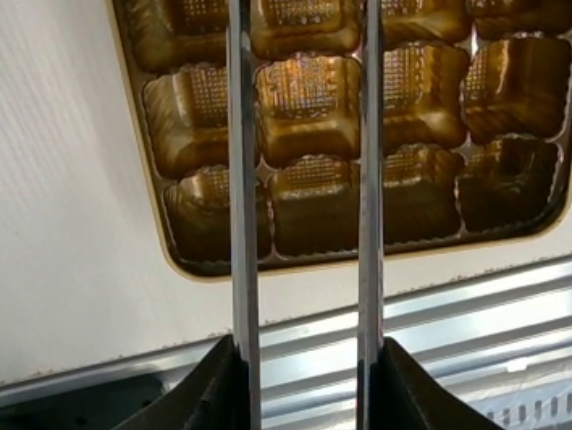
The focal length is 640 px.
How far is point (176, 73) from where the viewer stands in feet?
0.837

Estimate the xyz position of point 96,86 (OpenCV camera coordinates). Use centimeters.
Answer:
(-8.5, -5.7, 29.7)

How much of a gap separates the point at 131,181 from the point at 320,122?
10.2 cm

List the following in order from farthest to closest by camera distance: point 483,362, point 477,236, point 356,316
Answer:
point 483,362, point 356,316, point 477,236

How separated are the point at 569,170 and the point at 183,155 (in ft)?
0.547

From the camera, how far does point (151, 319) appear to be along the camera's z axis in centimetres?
35.0

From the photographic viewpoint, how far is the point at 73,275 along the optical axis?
33.6 centimetres

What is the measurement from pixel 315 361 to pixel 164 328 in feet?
0.297

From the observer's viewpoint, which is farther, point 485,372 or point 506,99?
point 485,372

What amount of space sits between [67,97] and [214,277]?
10.5 cm

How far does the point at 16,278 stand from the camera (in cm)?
33.4

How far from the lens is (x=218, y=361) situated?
0.404 ft

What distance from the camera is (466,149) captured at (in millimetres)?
265

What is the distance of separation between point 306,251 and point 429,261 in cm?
9.8

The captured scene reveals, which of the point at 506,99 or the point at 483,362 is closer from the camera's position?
the point at 506,99

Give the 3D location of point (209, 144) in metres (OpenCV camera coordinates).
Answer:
(-0.033, -0.030, 0.281)

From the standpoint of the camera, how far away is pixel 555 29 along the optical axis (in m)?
0.254

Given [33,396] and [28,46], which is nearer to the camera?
[28,46]

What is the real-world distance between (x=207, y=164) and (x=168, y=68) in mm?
45

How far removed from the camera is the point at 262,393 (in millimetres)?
377

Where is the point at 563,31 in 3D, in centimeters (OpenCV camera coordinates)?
(10.9, -7.2, 25.1)

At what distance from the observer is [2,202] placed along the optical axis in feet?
1.037

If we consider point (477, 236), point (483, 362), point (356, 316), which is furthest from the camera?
point (483, 362)
